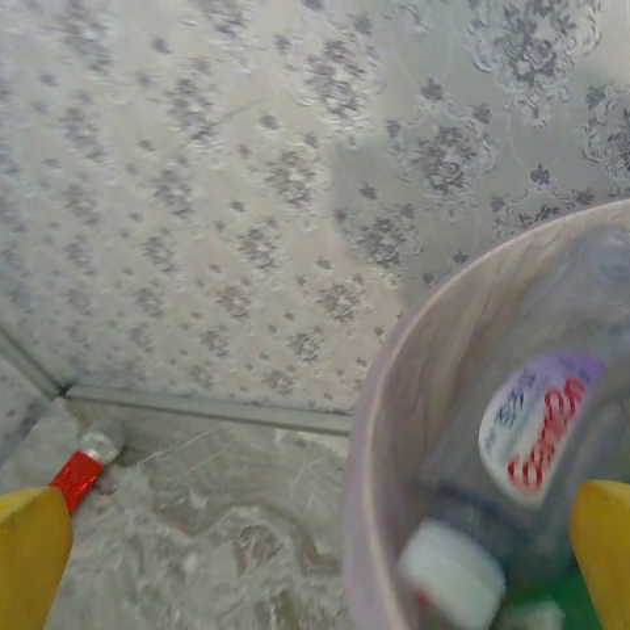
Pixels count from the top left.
From the lens, the white cap at 453,570 is about 15cm away.
The side offset from the fingertips to the white cap at 453,570 works out to 4cm right.
For the arm to point straight at the white cap at 453,570, its up/down shift in the gripper's own frame is 6cm down.
